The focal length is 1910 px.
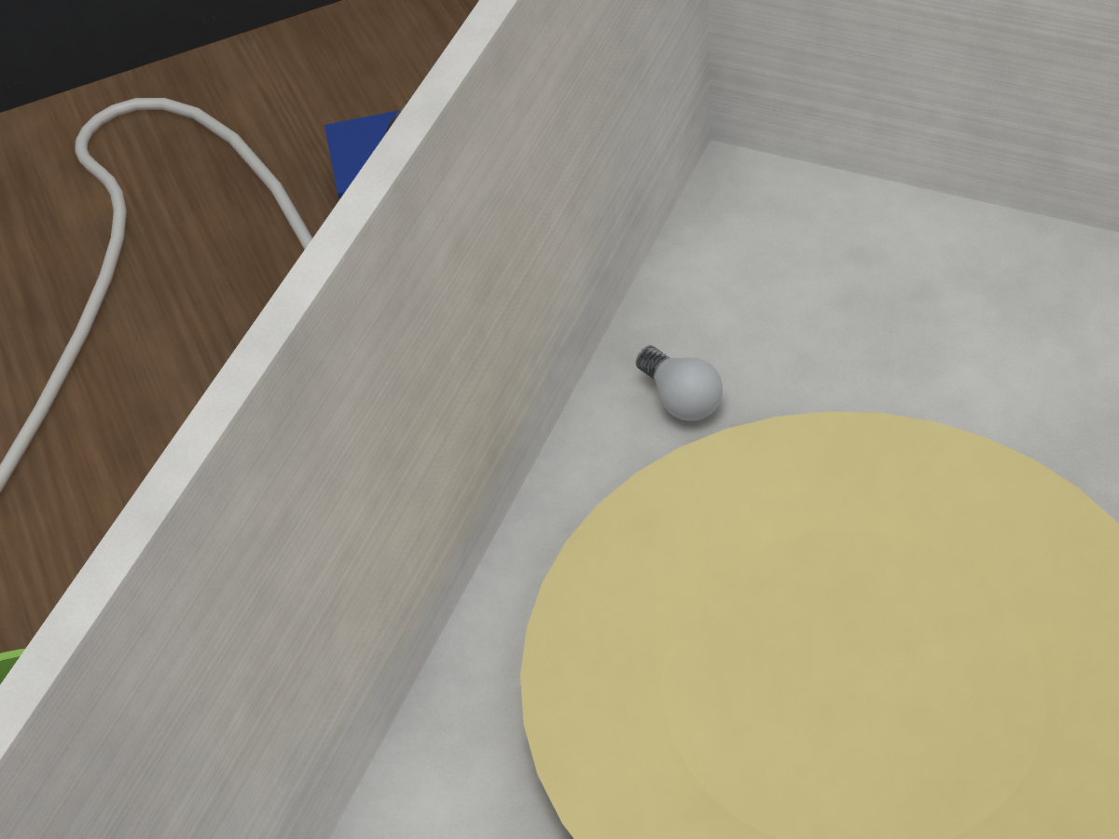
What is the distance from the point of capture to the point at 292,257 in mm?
895

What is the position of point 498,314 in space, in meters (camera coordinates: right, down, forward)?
(-0.023, -0.039, 0.715)

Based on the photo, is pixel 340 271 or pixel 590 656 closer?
pixel 340 271

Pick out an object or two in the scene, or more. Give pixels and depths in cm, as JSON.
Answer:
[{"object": "plate", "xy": [832, 643], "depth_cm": 72.8}]

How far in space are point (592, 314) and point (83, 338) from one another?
0.235m

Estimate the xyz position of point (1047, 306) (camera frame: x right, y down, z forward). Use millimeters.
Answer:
(214, -50, 836)

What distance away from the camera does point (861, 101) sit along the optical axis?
866 millimetres

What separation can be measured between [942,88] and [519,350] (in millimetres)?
239

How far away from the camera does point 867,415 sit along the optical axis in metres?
0.783

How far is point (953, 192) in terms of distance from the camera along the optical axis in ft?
2.900

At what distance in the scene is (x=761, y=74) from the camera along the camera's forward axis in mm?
878

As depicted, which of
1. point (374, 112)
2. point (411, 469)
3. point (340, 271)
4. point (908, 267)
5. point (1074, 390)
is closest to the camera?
point (340, 271)

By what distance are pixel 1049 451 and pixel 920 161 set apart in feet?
0.543

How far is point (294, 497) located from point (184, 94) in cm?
44.5

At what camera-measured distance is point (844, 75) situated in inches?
33.79

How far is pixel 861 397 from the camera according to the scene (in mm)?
810

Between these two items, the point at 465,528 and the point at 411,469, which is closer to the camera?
the point at 411,469

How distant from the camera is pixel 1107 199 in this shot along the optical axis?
85.1cm
